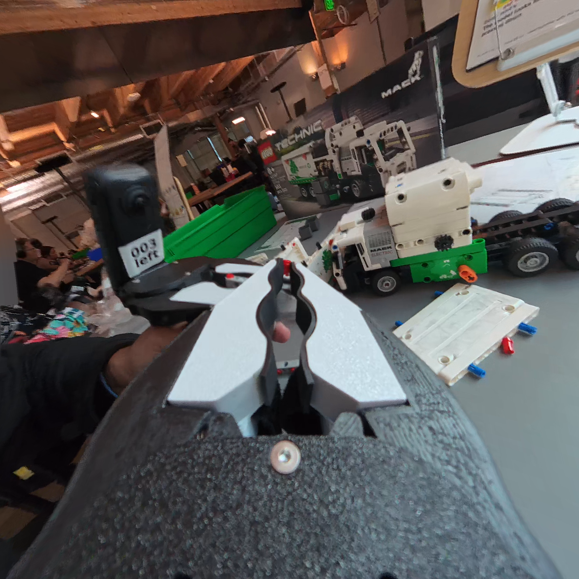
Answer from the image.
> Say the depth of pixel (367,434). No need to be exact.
Approx. 6 centimetres
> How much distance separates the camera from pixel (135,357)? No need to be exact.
Approx. 21 centimetres
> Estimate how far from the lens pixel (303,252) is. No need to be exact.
Approx. 36 centimetres
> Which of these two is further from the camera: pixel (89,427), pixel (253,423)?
Pixel (89,427)
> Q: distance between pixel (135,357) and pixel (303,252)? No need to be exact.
Approx. 24 centimetres
